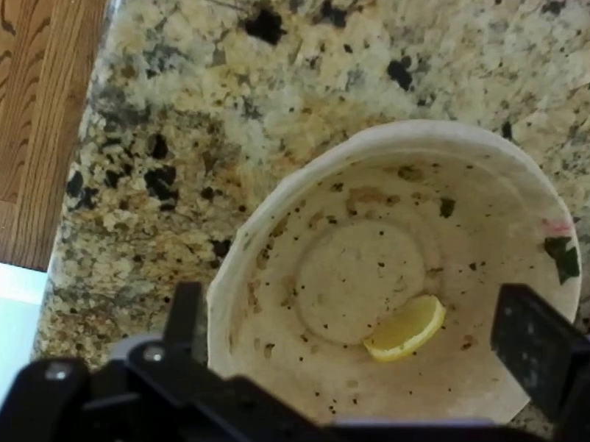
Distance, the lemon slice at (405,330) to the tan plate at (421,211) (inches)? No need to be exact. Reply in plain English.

Taking depth into account, the lemon slice at (405,330) and the tan plate at (421,211) are 3 inches apart.

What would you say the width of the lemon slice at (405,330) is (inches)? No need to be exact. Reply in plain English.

Width-wise, the lemon slice at (405,330) comes in at 1 inch.

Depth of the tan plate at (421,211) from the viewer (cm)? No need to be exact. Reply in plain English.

Seen from the camera, the tan plate at (421,211) lies at a depth of 32 centimetres.

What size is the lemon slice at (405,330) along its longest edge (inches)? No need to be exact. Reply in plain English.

The overall length of the lemon slice at (405,330) works out to 2 inches.

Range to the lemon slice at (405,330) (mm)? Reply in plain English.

The lemon slice at (405,330) lies at roughly 333 millimetres from the camera.

